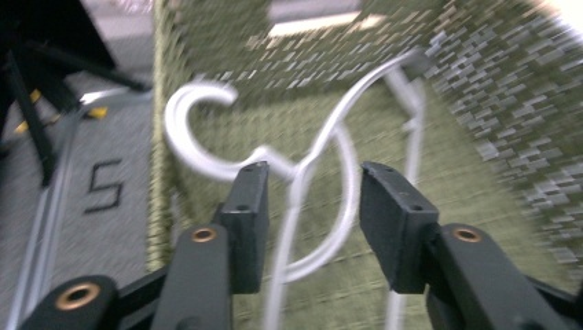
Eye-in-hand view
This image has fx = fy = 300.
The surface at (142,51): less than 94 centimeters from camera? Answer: No.
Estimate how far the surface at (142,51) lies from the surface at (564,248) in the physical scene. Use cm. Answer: 154.3 centimeters.
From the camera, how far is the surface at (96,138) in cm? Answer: 101.6 centimeters.
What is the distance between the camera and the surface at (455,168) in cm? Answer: 26.2 centimeters.
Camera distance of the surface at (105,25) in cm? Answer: 145.4 centimeters.
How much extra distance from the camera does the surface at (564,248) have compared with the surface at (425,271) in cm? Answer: 13.4 centimeters.
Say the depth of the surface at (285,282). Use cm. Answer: 20.8 centimeters.
